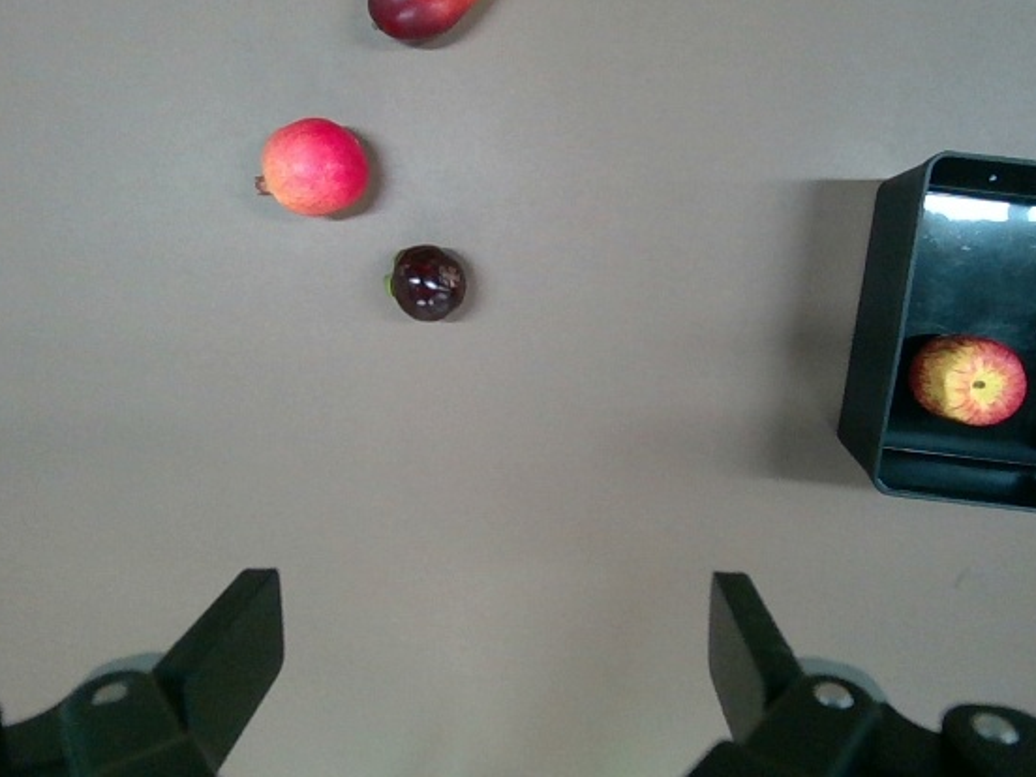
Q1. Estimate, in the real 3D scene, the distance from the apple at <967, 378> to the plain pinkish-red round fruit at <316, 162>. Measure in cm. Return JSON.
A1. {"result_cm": 51.1}

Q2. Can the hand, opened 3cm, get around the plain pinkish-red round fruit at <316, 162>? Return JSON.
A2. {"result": false}

